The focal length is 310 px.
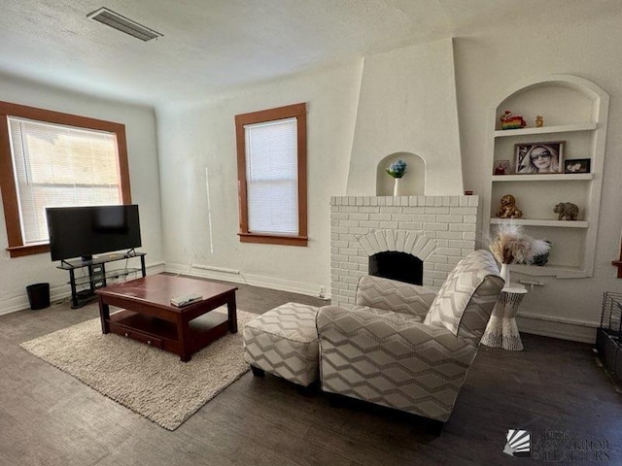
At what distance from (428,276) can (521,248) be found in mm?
805

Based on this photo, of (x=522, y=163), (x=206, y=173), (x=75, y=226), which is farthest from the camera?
(x=206, y=173)

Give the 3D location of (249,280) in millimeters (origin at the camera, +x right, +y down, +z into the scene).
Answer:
(-865, 661, 4336)

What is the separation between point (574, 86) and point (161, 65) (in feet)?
12.3

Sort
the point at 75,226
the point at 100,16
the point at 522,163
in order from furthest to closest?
the point at 75,226, the point at 522,163, the point at 100,16

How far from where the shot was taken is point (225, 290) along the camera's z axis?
2.66 meters

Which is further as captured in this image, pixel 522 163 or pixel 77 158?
pixel 77 158

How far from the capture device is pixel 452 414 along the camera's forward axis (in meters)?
1.77

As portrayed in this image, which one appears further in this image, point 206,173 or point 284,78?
point 206,173

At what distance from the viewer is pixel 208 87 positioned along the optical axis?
3.88 meters

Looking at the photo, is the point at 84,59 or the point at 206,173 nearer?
the point at 84,59

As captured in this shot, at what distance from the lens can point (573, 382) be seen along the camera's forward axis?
2043 mm

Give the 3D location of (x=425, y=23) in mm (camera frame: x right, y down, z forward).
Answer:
(916, -1680, 2482)

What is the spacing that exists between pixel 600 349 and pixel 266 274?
3362mm

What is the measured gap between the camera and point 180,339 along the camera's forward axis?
2.27 meters

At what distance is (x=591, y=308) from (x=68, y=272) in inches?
220

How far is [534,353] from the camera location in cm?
240

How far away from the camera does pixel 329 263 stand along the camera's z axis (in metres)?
3.69

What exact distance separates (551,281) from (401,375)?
2.01m

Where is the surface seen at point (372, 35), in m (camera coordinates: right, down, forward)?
(0.53, -1.69, 2.64)

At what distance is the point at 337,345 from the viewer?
1.66 metres

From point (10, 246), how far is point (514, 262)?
5.15 m

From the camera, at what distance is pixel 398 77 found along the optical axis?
9.66 feet
